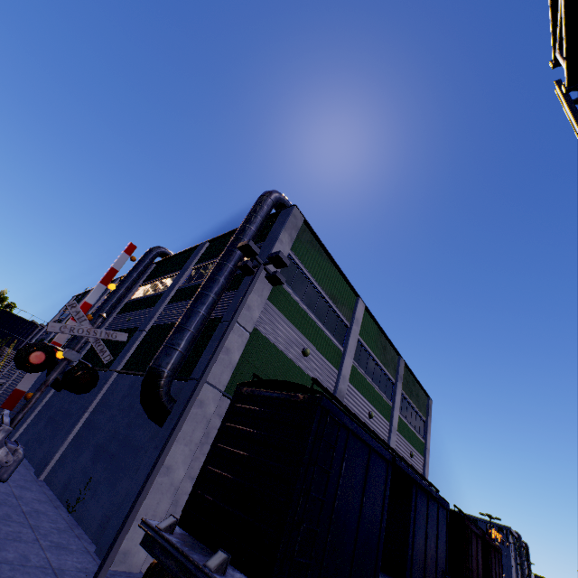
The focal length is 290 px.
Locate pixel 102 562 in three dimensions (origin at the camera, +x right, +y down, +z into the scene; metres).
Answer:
(-4.24, 6.21, 6.57)

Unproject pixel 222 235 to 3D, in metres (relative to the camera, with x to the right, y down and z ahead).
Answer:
(-4.46, -3.61, 19.41)

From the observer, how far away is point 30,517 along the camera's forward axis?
8.25 meters

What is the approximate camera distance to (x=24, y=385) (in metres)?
7.07

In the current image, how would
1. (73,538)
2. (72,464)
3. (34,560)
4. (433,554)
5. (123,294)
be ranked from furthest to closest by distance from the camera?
(123,294)
(72,464)
(433,554)
(73,538)
(34,560)

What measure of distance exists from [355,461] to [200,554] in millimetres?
3980

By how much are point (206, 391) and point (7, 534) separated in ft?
17.7

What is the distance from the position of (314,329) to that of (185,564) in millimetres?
11432

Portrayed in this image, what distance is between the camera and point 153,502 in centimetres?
818

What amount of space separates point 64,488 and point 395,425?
768 inches

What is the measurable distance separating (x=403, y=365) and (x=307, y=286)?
537 inches

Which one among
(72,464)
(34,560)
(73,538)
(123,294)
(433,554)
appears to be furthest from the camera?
(123,294)

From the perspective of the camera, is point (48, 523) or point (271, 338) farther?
point (271, 338)

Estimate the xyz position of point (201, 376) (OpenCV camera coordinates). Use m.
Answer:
(-2.73, 2.73, 9.06)

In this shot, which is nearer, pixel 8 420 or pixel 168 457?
pixel 8 420

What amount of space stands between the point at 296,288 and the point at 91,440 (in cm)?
1118

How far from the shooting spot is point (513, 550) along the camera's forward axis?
255 feet

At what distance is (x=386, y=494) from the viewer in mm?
8320

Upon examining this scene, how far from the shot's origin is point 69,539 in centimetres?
789

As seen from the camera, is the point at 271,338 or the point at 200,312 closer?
the point at 200,312

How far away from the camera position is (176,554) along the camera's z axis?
514 cm

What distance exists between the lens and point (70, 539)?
792 centimetres

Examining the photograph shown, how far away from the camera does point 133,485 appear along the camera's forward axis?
855 centimetres
